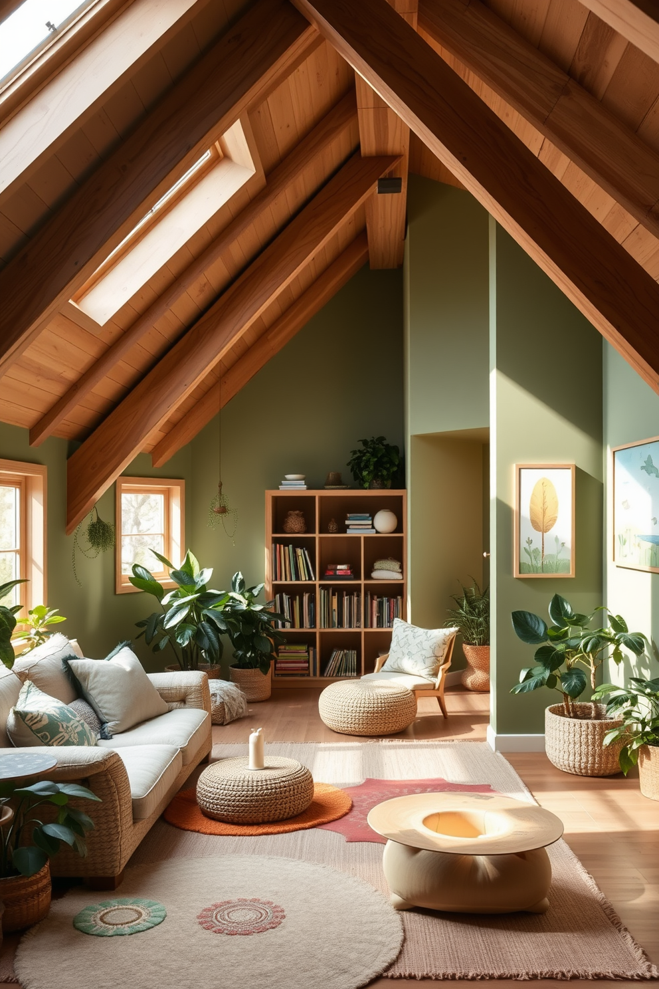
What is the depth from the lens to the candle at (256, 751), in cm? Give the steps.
Edge pixels: (257, 728), (256, 769)
Physical size across the line of sight ≈ 20.8 cm
Size in pixels = √((257 − 256)² + (769 − 728)²) = 41 px
Focal length ≈ 830 px
Depth = focal length × physical size ÷ size in pixels = 830 × 20.8 ÷ 41 = 421.1 cm
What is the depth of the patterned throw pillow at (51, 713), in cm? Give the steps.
Edge pixels: (18, 693), (96, 744)
Physical size across the line of sight ≈ 39.9 cm
Size in pixels = √((96 − 18)² + (744 − 693)²) = 93 px
Depth = focal length × physical size ÷ size in pixels = 830 × 39.9 ÷ 93 = 356.1 cm
